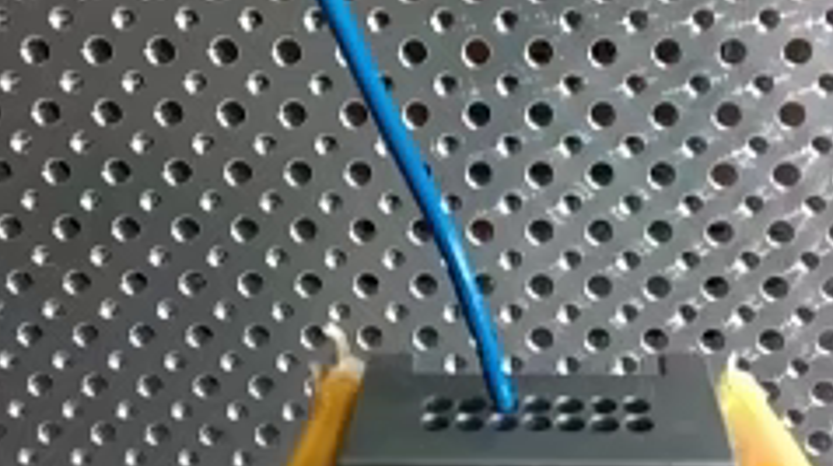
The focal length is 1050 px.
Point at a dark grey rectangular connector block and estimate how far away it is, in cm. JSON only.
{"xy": [607, 446], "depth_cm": 10.6}
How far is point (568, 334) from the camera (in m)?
0.368
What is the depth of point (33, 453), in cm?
39.8
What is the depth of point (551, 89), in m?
0.336
